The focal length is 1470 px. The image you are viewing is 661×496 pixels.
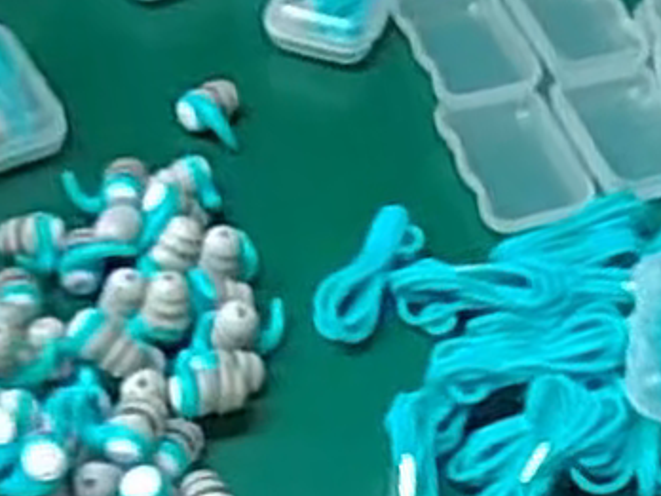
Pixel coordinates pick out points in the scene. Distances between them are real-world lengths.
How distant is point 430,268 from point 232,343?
0.197 ft

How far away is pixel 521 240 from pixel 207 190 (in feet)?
0.309

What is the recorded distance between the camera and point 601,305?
405mm

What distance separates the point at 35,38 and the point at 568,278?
220mm

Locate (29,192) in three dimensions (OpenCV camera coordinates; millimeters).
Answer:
(-93, -17, 463)

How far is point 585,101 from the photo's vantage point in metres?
0.476

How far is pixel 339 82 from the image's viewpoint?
0.515 meters

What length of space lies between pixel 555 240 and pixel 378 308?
0.184 feet

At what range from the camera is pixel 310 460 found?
385mm

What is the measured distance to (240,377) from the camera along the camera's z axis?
0.389 metres

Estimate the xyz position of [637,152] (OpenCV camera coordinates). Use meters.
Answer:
(0.097, -0.030, 0.465)

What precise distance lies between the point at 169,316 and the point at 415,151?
14.1 cm

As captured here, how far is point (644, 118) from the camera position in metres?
0.472

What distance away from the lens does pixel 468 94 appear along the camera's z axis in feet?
1.577

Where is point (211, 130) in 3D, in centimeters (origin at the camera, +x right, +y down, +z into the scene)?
(-3.7, -3.6, 46.4)

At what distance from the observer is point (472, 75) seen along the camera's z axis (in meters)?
0.488

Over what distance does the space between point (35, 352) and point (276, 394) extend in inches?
2.54

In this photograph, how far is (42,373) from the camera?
0.384m
